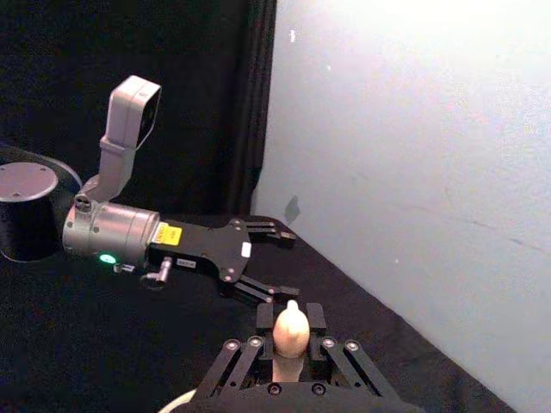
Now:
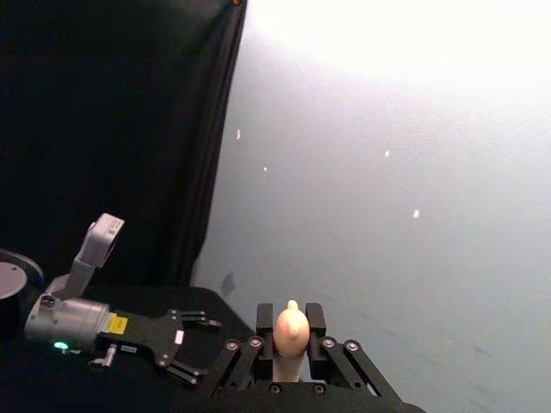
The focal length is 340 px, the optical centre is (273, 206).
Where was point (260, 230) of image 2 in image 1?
[326, 142]
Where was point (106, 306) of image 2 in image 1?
[154, 214]
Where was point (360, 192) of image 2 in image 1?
[469, 62]
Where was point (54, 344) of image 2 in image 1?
[100, 257]
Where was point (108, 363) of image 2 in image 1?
[162, 278]
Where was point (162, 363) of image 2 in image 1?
[228, 278]
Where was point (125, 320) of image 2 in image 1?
[179, 230]
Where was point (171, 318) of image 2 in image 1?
[235, 229]
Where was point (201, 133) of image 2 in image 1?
[249, 43]
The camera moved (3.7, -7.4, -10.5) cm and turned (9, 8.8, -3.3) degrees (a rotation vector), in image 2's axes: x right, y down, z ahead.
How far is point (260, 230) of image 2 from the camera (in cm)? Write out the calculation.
Match in image 1: (326, 142)
Lens distortion: small
Without the rotation = (326, 142) rotated by (-9, -8.8, 3.3) degrees = (275, 198)
Shift in y = 198 − 230 = -32 px
Pixels from centre = 198 − 206 = -8 px
Depth = (focal length × move down − pixels from centre × move ahead) / shift = (340 × (-7.4) − (-8) × (-10.5)) / (-32) = (-2516 − 84) / (-32) = -2600 / (-32) = 81.2 cm
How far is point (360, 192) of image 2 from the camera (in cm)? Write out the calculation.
Match in image 1: (469, 62)
Lens distortion: small
Without the rotation = (469, 62) rotated by (-9, -8.8, 3.3) degrees = (403, 138)
Shift in y = 138 − 192 = -54 px
Pixels from centre = 138 − 206 = -68 px
Depth = (focal length × move down − pixels from centre × move ahead) / shift = (340 × (-7.4) − (-68) × (-10.5)) / (-54) = (-2516 − 714) / (-54) = -3230 / (-54) = 59.8 cm
